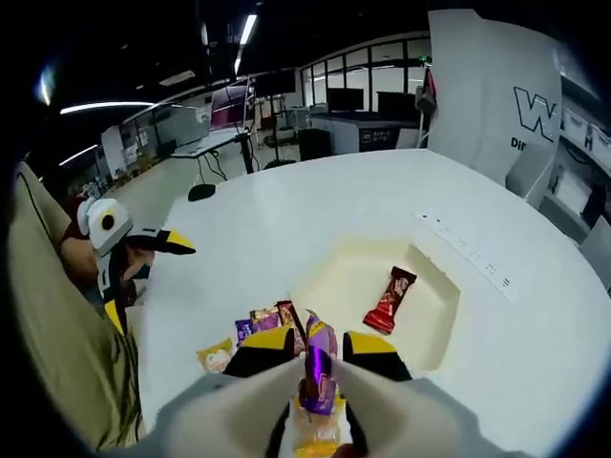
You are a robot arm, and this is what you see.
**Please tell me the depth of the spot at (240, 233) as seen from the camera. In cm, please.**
Depth: 38.7 centimeters.

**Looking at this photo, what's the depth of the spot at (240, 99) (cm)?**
That's 63.9 centimeters.

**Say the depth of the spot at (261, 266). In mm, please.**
It's roughly 314 millimeters from the lens.

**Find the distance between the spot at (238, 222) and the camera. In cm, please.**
Roughly 41.7 centimeters.

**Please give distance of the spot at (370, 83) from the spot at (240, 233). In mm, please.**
It comes to 4476 millimeters.

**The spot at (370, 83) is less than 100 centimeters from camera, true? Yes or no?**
no

